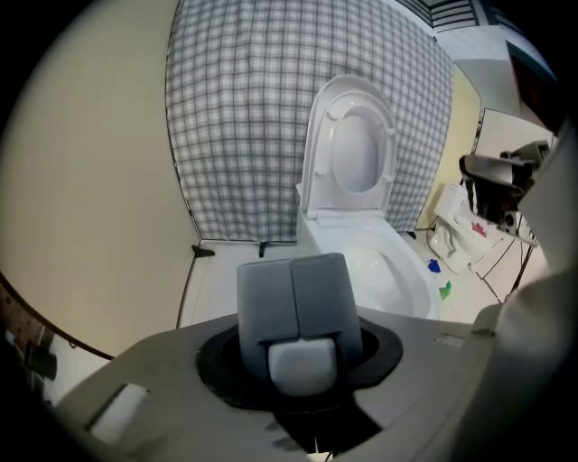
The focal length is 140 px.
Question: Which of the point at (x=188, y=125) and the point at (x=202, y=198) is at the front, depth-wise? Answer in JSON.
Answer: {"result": "point at (x=188, y=125)"}

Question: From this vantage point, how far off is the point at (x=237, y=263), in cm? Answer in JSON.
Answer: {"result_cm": 83.1}

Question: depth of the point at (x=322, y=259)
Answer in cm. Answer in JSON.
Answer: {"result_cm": 7.7}

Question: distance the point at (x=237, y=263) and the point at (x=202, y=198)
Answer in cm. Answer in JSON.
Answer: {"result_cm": 46.2}

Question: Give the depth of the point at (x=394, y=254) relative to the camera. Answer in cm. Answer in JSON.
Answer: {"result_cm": 43.6}

